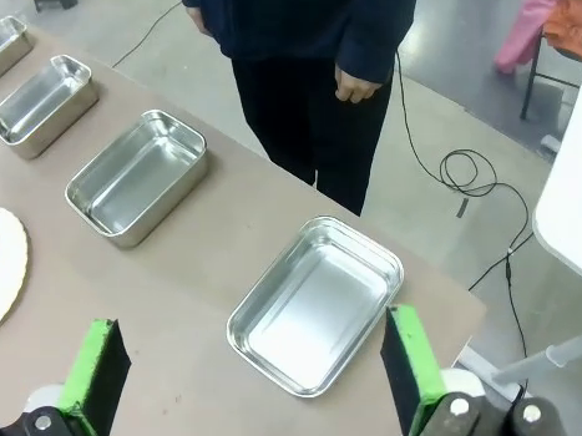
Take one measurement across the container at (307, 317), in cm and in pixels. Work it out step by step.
Real size ≈ 18.5 cm
Edge pixels: (263, 373), (367, 238)
Size in the image = √((367 - 263)² + (373 - 238)²) = 170 px
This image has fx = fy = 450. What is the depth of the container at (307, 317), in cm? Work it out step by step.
Distance from the camera = focal length × real size / size in the image = 450 × 18.5 / 170 = 49.0 cm
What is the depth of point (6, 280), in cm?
57.2
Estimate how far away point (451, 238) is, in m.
1.403
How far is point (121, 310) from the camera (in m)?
0.539
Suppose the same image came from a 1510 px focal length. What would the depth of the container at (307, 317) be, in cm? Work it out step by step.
Distance from the camera = focal length × real size / size in the image = 1510 × 18.5 / 170 = 164.3 cm
